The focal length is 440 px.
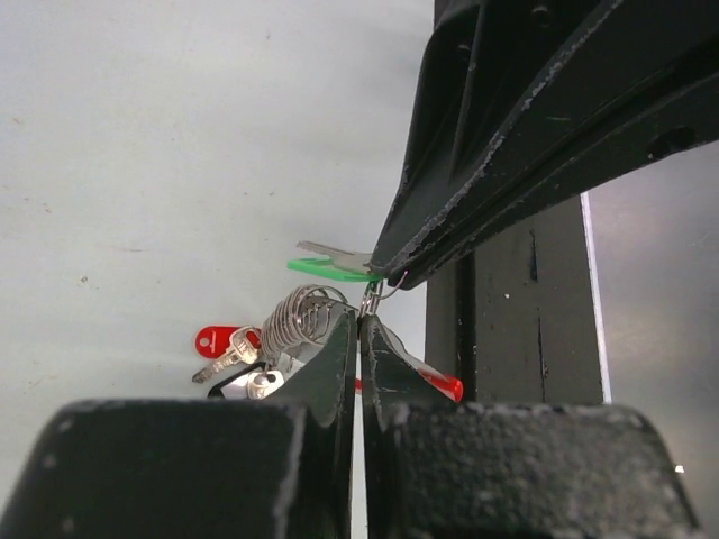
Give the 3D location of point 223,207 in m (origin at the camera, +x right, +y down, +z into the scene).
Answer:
(-0.108, -0.051, 0.338)

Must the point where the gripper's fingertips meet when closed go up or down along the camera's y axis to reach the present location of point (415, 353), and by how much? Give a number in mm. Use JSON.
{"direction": "down", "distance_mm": 44}

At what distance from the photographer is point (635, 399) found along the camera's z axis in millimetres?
373

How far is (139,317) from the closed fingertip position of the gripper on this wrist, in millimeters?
212

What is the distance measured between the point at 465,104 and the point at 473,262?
27.8 centimetres

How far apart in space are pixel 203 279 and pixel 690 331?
440mm

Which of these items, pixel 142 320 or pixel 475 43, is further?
pixel 142 320

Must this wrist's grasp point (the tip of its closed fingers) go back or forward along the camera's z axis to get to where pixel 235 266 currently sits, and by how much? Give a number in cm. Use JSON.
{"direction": "forward", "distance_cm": 17.6}

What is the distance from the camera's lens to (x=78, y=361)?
0.919ft

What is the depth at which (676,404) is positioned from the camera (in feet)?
1.256

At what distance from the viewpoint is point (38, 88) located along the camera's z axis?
331mm

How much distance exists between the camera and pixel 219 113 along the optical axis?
363 millimetres

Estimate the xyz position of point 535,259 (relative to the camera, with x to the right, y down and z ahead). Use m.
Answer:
(0.154, -0.012, 0.391)

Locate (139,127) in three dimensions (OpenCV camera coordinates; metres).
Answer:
(-0.175, -0.114, 0.342)

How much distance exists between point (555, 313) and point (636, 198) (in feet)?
0.593

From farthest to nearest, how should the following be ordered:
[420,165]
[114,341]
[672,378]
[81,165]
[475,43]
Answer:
[672,378] > [81,165] > [114,341] > [420,165] > [475,43]

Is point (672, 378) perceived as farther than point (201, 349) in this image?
Yes

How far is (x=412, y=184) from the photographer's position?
133mm

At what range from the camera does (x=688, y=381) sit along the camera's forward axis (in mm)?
394

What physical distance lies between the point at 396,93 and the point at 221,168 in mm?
184

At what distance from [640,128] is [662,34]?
0.73 inches

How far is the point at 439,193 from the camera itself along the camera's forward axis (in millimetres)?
118

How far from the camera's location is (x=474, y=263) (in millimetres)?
376

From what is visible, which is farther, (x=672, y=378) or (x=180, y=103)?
(x=672, y=378)

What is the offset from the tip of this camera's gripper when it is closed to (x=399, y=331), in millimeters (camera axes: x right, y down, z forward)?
(30, 28, 192)

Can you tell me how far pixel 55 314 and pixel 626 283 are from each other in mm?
469

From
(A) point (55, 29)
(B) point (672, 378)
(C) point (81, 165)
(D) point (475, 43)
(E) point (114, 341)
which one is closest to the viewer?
(D) point (475, 43)
